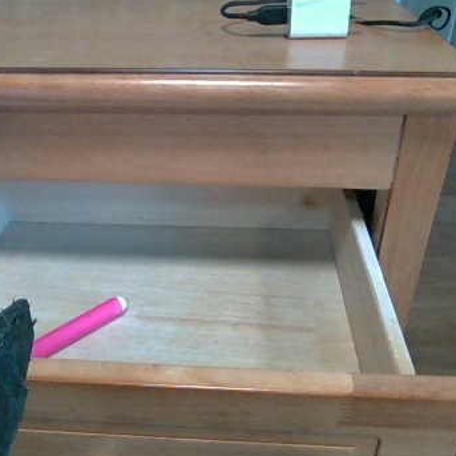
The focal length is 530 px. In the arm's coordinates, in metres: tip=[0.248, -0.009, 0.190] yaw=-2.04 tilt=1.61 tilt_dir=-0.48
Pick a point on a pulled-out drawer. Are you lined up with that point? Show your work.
Pulled-out drawer: at (372, 298)
Going straight down, the gripper lands: below the picture
Gap right in the picture ≈ 0.103 m
Gap up in the picture ≈ 0.201 m
Picture right, in the arm's axes = (cos(yaw), sin(yaw)) = (cos(-2.04), sin(-2.04)) = (-0.452, -0.892)
Picture up, in the arm's axes = (-sin(yaw), cos(yaw)) = (0.892, -0.452)
Move = gap right × picture right + gap up × picture up = 0.103 × (-0.452, -0.892) + 0.201 × (0.892, -0.452) = (0.133, -0.183) m
Target = tip + move = (0.248, -0.009) + (0.133, -0.183) = (0.381, -0.192) m
Distance to move = √(0.133² + (-0.183)²) = 0.226 m
Lined up (within 0.02 m)? 0.226 ≥ 0.02, so no
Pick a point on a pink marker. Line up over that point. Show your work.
Pink marker: at (79, 327)
Going straight down, the gripper lands: below the picture
Gap right in the picture ≈ -0.108 m
Gap up in the picture ≈ 0.237 m
Picture right, in the arm's axes = (cos(yaw), sin(yaw)) = (cos(-2.04), sin(-2.04)) = (-0.452, -0.892)
Picture up, in the arm's axes = (-sin(yaw), cos(yaw)) = (0.892, -0.452)
Move = gap right × picture right + gap up × picture up = -0.108 × (-0.452, -0.892) + 0.237 × (0.892, -0.452) = (0.260, -0.011) m
Target = tip + move = (0.248, -0.009) + (0.260, -0.011) = (0.508, -0.020) m
Distance to move = √(0.260² + (-0.011)²) = 0.260 m
Lined up before the move (within 0.02 m)? 0.260 ≥ 0.02, so no
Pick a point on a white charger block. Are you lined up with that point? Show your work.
White charger block: at (319, 11)
Going straight down, the gripper lands: below the picture
Gap right in the picture ≈ 0.085 m
Gap up in the picture ≈ 0.345 m
Picture right, in the arm's axes = (cos(yaw), sin(yaw)) = (cos(-2.04), sin(-2.04)) = (-0.452, -0.892)
Picture up, in the arm's axes = (-sin(yaw), cos(yaw)) = (0.892, -0.452)
Move = gap right × picture right + gap up × picture up = 0.085 × (-0.452, -0.892) + 0.345 × (0.892, -0.452) = (0.269, -0.232) m
Target = tip + move = (0.248, -0.009) + (0.269, -0.232) = (0.517, -0.241) m
Distance to move = √(0.269² + (-0.232)²) = 0.355 m
Lined up (within 0.02 m)? 0.355 ≥ 0.02, so no
